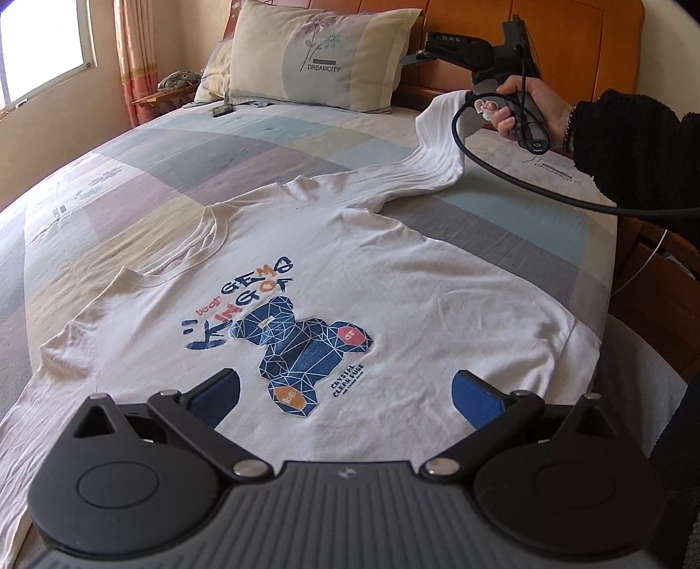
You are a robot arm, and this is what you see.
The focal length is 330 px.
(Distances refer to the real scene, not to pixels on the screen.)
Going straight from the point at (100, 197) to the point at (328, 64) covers 69.5 centimetres.
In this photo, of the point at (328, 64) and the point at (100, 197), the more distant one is the point at (328, 64).
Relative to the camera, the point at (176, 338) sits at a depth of 29.4 centimetres.
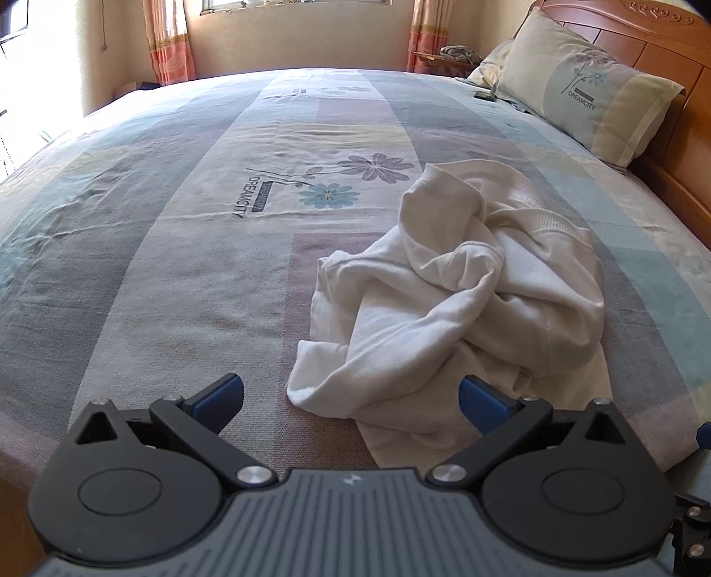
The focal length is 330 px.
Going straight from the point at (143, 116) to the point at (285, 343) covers 94.1 centimetres.
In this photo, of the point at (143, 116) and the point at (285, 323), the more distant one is the point at (143, 116).
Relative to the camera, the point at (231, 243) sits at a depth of 31.7 centimetres.
